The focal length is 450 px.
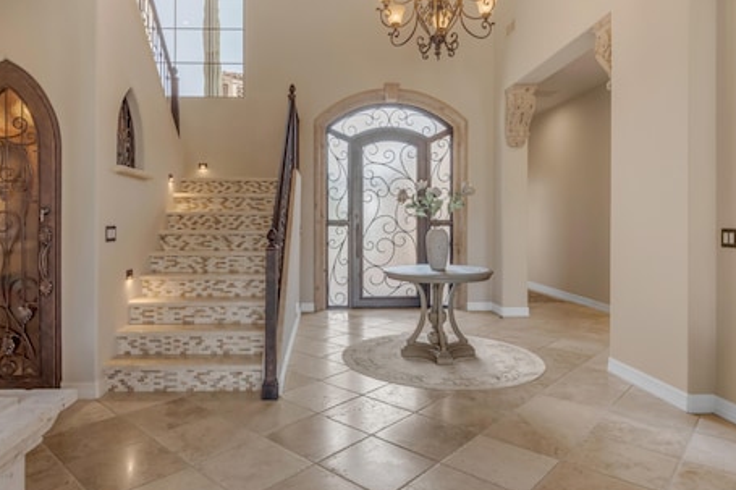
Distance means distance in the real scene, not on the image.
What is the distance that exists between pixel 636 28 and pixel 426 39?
3.34 metres

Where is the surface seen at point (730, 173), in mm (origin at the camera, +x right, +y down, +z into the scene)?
(2273, -453, 3005)

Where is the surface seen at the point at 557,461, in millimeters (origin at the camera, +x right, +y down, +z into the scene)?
(971, 1123, 2426)

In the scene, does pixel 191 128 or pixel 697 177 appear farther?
pixel 191 128

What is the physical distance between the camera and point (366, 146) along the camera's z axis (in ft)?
21.4

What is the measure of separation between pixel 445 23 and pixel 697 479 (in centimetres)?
346

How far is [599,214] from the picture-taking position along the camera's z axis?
694 cm

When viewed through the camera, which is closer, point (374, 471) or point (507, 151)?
point (374, 471)

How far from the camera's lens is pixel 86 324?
3102 millimetres

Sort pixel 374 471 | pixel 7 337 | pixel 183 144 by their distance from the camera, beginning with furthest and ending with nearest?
pixel 183 144
pixel 7 337
pixel 374 471

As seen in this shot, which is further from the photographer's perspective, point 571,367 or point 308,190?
point 308,190

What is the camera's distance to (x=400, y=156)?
6591 mm

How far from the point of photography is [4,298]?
10.1 ft

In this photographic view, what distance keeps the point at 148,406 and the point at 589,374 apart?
3442 millimetres

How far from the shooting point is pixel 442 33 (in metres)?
3.75

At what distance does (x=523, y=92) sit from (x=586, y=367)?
358cm

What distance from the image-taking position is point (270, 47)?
609 cm

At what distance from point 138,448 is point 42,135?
228 centimetres

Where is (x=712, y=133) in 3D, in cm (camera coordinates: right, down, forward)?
(221, -72, 306)

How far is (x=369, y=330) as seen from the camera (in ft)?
17.2

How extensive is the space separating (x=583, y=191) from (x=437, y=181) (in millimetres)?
2477

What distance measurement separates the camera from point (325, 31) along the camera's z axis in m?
6.18

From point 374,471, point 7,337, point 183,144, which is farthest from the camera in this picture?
point 183,144
